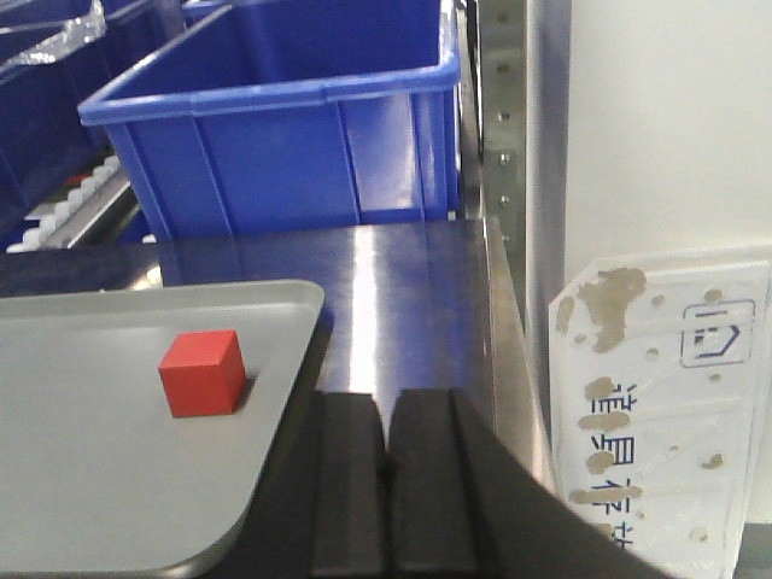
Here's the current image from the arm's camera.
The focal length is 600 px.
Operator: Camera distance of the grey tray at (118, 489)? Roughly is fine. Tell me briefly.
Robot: The range from the camera to the grey tray at (118, 489) is 31 centimeters.
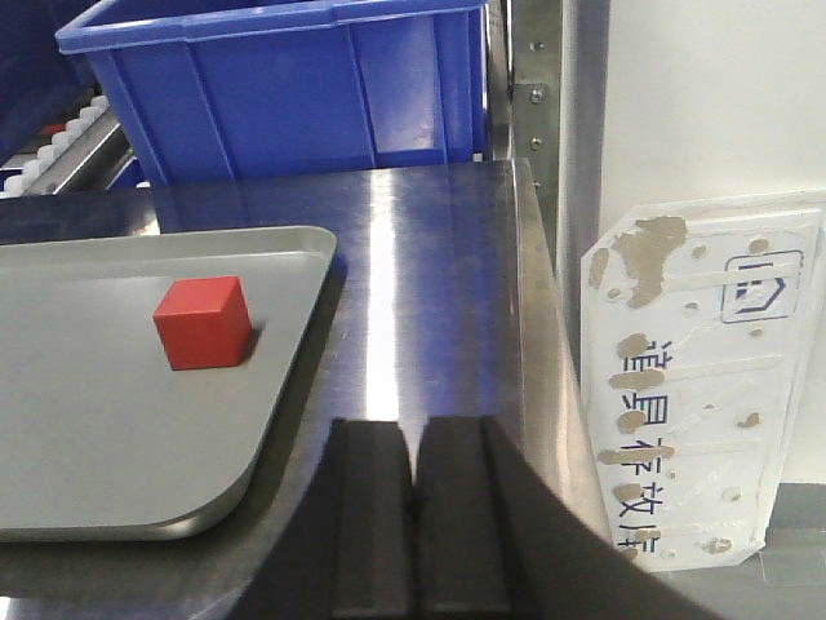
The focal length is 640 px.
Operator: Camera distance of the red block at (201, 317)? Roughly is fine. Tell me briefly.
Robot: The range from the camera to the red block at (201, 317) is 32 centimeters.
